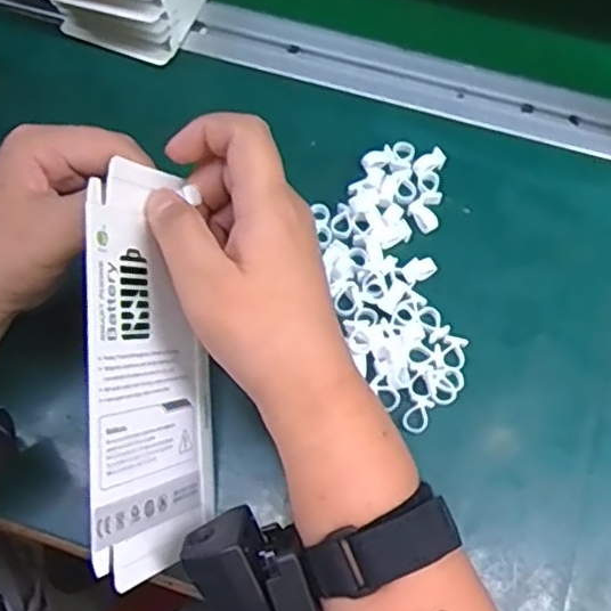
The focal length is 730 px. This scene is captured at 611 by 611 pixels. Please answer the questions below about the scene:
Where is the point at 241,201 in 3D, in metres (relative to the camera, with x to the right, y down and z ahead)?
(-0.026, -0.042, 0.292)

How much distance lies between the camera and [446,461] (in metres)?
0.366

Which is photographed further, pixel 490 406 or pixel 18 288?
pixel 490 406

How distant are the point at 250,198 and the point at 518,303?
178mm

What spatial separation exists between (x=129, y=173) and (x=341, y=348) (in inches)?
4.41

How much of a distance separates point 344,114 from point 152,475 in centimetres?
24.9

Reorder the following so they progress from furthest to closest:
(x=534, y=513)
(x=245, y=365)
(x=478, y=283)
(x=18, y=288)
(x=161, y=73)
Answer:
(x=161, y=73) > (x=478, y=283) > (x=534, y=513) > (x=18, y=288) > (x=245, y=365)

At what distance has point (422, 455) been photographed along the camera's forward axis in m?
0.367

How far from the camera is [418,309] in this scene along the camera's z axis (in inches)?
15.42

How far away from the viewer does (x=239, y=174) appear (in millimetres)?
296

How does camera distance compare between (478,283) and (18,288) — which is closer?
(18,288)

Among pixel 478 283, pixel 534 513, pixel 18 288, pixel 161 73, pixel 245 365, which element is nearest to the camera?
pixel 245 365

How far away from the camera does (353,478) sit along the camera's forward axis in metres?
0.286

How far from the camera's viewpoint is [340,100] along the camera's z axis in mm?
448

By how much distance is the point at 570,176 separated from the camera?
424 millimetres

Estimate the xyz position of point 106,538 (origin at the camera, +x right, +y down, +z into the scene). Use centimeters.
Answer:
(-7.7, 9.0, 28.0)

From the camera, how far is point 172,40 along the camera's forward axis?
0.455m

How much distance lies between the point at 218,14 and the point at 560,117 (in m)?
0.229

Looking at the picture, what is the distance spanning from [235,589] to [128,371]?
98 millimetres

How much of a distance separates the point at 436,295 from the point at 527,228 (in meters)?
0.067

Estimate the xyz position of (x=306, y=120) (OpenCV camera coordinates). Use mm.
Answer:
(0, -112, 442)

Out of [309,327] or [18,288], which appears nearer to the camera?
[309,327]

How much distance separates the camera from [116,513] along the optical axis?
0.939 ft
